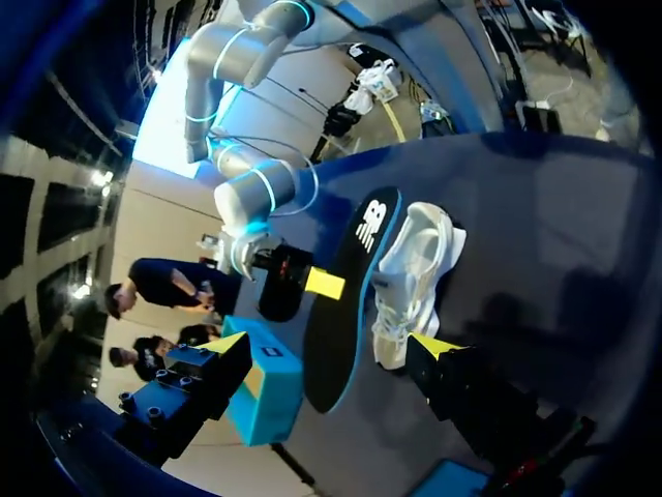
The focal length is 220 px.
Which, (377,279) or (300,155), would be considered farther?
(300,155)

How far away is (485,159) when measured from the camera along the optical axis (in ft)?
1.073

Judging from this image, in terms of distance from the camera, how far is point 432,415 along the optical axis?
0.906 feet

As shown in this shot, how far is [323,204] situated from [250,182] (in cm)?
32.7

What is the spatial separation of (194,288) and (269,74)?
2.236 metres

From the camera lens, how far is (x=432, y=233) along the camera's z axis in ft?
1.148

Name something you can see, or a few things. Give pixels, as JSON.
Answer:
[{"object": "shoe", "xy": [414, 273]}]

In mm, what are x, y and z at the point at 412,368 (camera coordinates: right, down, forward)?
(40, 55, 90)

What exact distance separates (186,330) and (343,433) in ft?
6.019

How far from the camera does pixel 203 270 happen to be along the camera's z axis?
1.423m

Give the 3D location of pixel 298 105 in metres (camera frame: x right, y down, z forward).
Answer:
(-0.347, -1.671, 2.036)

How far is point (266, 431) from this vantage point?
44.6 centimetres

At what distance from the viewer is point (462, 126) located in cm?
64.2

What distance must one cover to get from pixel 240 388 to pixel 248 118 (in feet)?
7.361

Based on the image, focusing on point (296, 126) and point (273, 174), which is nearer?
point (273, 174)

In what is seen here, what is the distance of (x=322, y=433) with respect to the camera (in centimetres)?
42.7

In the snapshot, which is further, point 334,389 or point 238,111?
point 238,111

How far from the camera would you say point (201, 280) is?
1.371 meters
